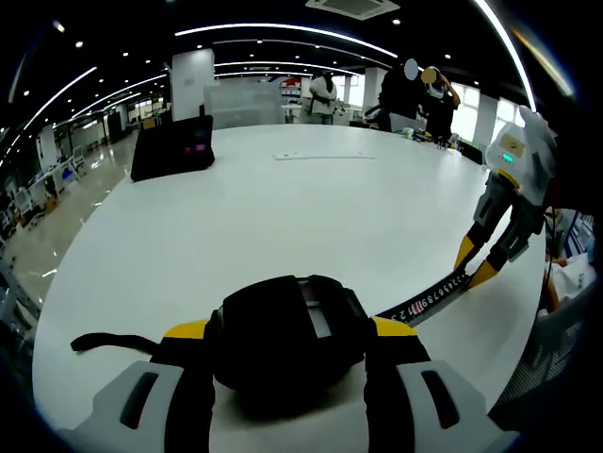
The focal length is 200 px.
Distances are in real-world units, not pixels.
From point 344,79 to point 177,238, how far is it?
23.494 ft

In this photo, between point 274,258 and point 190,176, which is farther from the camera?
point 190,176

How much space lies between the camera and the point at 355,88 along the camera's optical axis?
5.103 m

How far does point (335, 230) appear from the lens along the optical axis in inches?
10.06

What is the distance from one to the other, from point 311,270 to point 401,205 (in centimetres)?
22.9

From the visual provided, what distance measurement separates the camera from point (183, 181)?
0.365 metres

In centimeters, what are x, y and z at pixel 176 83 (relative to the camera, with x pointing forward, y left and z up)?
(289.5, 266.2, 321.6)

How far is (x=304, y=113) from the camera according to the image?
2.682 m

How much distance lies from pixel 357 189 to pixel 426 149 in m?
0.880

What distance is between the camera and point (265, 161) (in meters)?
0.455

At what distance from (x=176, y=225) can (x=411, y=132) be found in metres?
1.355

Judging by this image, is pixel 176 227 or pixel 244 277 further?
pixel 176 227

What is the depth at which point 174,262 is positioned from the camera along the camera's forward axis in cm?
19.4

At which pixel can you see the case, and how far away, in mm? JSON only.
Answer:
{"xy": [287, 344], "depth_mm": 70}

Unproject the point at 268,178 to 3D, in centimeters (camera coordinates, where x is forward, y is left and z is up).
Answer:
(37.5, 5.7, 9.8)

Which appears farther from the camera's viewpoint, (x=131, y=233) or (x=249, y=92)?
(x=249, y=92)

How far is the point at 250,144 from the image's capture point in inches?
23.37

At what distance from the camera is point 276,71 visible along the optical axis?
15.595 feet
